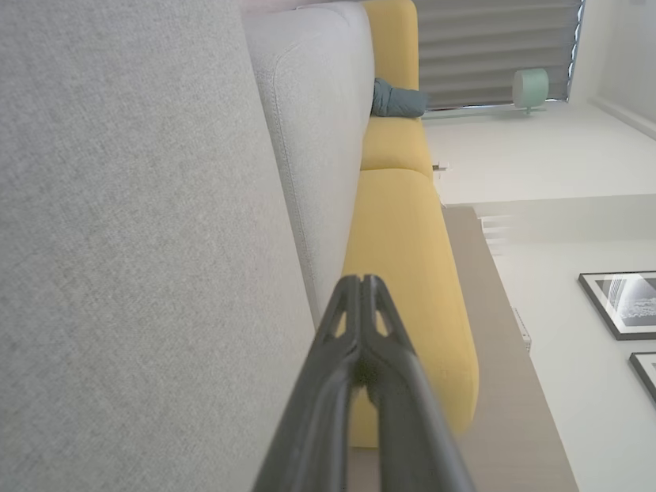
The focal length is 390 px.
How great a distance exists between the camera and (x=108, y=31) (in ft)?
0.604

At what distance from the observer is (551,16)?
3.129 meters

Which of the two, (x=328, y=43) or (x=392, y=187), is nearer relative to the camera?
(x=328, y=43)

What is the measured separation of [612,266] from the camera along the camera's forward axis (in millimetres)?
1830

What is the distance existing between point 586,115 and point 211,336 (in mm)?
3752

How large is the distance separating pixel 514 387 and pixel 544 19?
134.33 inches

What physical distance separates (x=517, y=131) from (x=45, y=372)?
128.88 inches

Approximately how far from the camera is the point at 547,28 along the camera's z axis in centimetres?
318.1

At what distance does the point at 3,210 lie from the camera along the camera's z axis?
13.5cm

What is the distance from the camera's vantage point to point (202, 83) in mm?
268

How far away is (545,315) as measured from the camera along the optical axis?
1.630 metres

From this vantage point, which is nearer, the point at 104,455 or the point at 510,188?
the point at 104,455

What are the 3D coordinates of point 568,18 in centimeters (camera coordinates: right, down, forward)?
(205.3, -195.4, 311.8)

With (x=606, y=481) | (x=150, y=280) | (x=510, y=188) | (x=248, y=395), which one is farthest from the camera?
(x=510, y=188)

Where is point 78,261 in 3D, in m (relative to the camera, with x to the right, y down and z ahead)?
(-0.100, 0.006, 0.162)

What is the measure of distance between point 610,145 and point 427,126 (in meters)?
1.365

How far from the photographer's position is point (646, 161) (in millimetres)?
2172

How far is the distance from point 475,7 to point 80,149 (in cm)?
384.8

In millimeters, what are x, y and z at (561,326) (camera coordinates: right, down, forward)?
(997, 343, 1562)

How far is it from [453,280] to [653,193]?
158.0 centimetres

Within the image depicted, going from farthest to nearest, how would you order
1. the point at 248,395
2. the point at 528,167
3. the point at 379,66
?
the point at 379,66
the point at 528,167
the point at 248,395

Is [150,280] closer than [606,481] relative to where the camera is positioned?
Yes

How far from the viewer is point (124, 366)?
0.183 meters
